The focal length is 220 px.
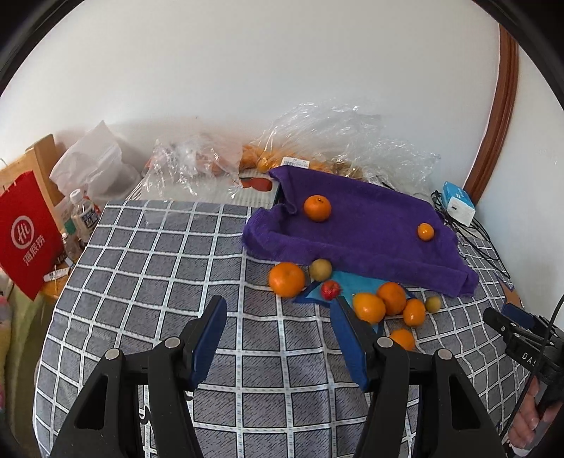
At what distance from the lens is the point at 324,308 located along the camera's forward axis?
0.23 m

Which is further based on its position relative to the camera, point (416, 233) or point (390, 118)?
point (390, 118)

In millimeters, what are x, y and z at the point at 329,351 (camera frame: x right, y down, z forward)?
(50, 105, 191)

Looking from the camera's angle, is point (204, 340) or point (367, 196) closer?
point (204, 340)

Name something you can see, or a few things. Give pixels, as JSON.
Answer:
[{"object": "matt red paper bag", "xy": [26, 233]}]

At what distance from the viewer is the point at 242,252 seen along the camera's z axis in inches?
10.43

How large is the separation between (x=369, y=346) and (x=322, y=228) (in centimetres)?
26.1

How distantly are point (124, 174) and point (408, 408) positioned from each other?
2.231 ft

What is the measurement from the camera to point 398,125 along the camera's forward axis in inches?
17.12

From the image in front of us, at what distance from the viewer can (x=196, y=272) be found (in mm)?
243

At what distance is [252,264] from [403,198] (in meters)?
0.34

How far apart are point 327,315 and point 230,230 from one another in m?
0.17

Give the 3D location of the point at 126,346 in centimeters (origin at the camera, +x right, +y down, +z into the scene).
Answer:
(-15.1, 10.1, 15.7)

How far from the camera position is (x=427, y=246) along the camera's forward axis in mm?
327

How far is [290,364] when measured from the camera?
0.595 feet

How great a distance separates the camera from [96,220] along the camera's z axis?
1.102 feet

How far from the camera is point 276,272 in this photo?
0.752 feet
